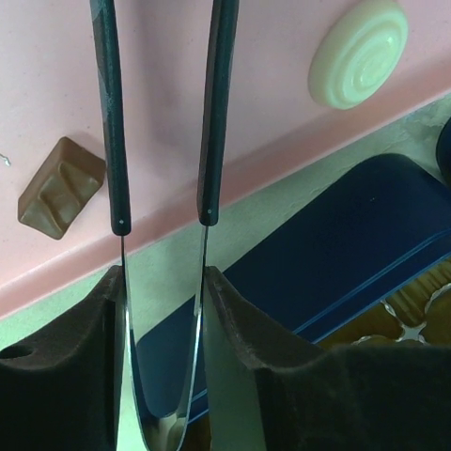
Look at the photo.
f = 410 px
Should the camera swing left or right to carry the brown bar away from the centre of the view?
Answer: Right
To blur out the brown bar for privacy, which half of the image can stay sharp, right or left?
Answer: Right
